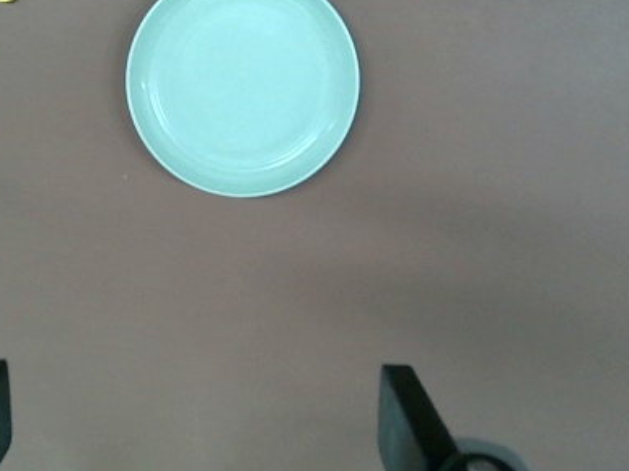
The gripper's remaining advance to be level with the green plate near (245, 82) is 40.4 cm.
On the wrist cam picture, the green plate is away from where the fingers aim, vertically, by 7.2 cm up.
From the hand's current position, the green plate is to the right.
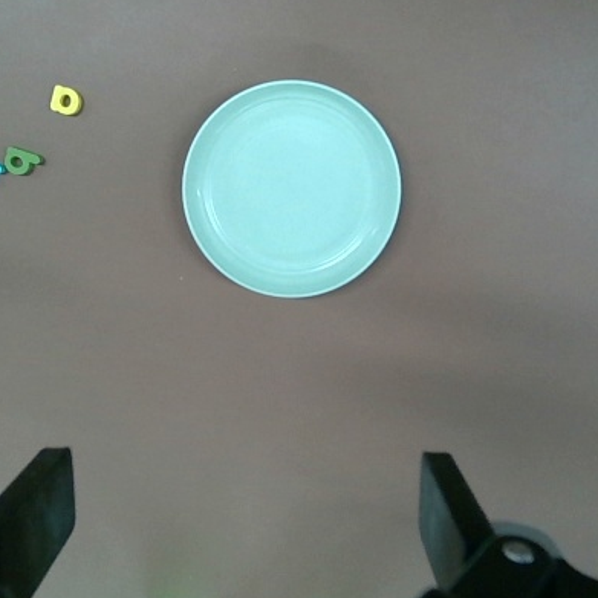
The gripper's remaining advance to be level with the green plate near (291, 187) is 40.5 cm.
On the wrist cam picture, the green plate is away from where the fingers aim, vertically, by 7.2 cm up.
From the hand's current position, the green plate is to the right.
